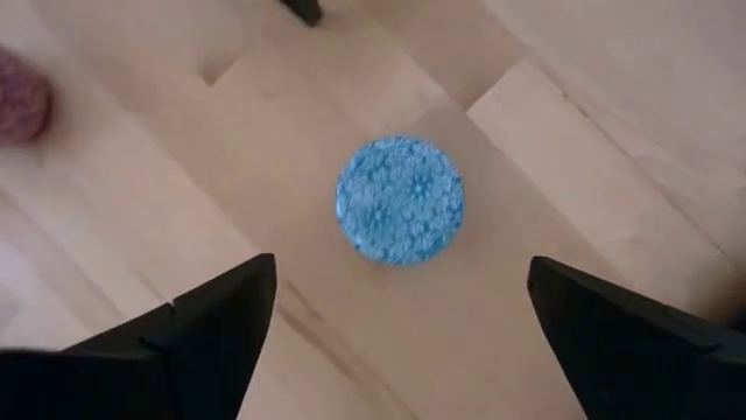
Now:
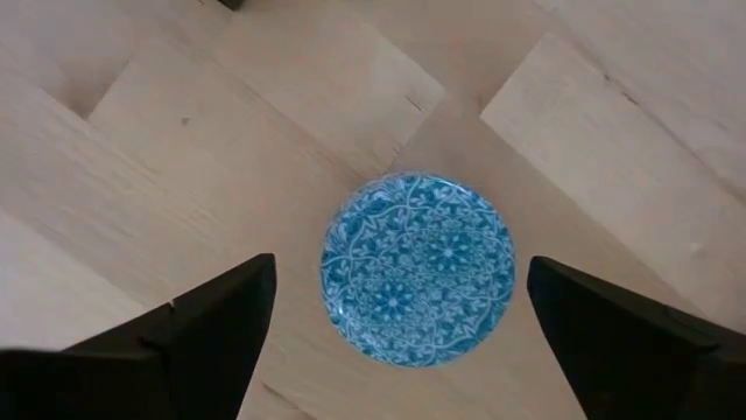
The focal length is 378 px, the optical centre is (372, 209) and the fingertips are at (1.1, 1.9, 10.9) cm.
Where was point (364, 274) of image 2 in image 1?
[362, 193]
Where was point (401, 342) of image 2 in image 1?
[380, 243]
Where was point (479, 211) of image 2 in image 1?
[441, 164]
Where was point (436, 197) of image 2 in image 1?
[414, 149]
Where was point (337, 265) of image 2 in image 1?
[346, 184]
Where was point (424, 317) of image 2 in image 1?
[398, 229]
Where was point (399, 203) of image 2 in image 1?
[390, 150]
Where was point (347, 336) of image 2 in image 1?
[346, 233]
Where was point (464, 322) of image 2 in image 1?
[424, 237]
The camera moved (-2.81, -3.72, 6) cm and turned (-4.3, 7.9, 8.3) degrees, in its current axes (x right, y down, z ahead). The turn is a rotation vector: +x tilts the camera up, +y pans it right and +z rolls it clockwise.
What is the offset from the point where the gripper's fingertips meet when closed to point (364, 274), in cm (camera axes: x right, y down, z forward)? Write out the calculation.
In image 1: (362, 193)
Lens distortion: small
Corrected for the turn = (362, 193) rotated by (4.3, -7.9, -8.3) degrees = (305, 170)
Shift in y = 170 - 274 = -104 px
Pixels from centre = 170 - 209 = -39 px
Depth = (focal length · move down - pixels from centre · move ahead) / shift = (378 · (-3.72) - (-39) · 6) / (-104) = (-1406.16 - (-234)) / (-104) = -1172.16 / (-104) = 11.3 cm
Right of the camera = (x - centre x) · depth / focal length = (364 - 372) · 11.3 / 378 = -0.2 cm
Down from the camera = (y - centre y) · depth / focal length = (274 - 209) · 11.3 / 378 = 1.9 cm
Offset = (right, down, depth) - fingertips = (-0.2, 1.9, 11.3) - (1.1, 1.9, 10.9) = (-1.3, 0.0, 0.4) cm
Is that point where the fingertips would close? yes
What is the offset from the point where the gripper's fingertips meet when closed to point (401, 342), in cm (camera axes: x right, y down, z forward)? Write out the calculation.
In image 1: (380, 243)
Lens distortion: small
Corrected for the turn = (380, 243) rotated by (4.3, -7.9, -8.3) degrees = (331, 217)
Shift in y = 217 - 342 = -125 px
Pixels from centre = 217 - 209 = 8 px
Depth = (focal length · move down - pixels from centre · move ahead) / shift = (378 · (-3.72) - 8 · 6) / (-125) = (-1406.16 - 48) / (-125) = -1454.16 / (-125) = 11.6 cm
Right of the camera = (x - centre x) · depth / focal length = (401 - 372) · 11.6 / 378 = 0.9 cm
Down from the camera = (y - centre y) · depth / focal length = (342 - 209) · 11.6 / 378 = 4.1 cm
Offset = (right, down, depth) - fingertips = (0.9, 4.1, 11.6) - (1.1, 1.9, 10.9) = (-0.2, 2.2, 0.7) cm
Is that point where the fingertips would close? no
